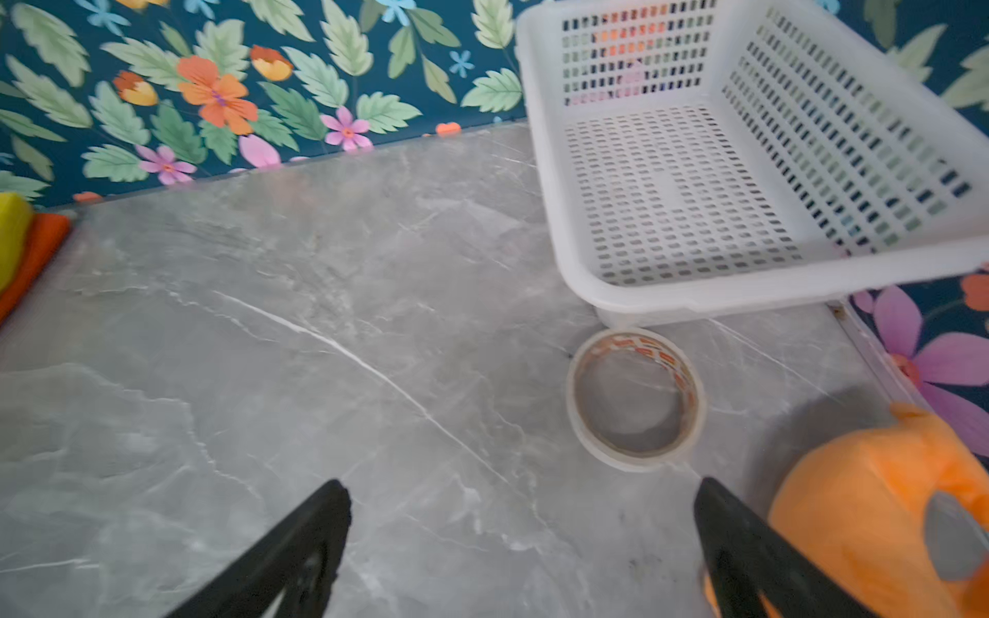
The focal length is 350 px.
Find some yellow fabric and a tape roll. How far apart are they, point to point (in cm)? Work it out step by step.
Yellow fabric: at (850, 505), depth ~ 17.1 cm
Tape roll: at (636, 340), depth ~ 25.8 cm
Offset across the image ~ 10.1 cm
Depth offset = 25.8 - 17.1 = 8.7 cm
Total distance = sqrt(offset across the image**2 + depth offset**2) = sqrt(10.1**2 + 8.7**2) = 13.3 cm
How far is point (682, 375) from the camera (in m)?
0.24
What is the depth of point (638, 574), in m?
0.20
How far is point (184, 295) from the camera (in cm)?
35.0
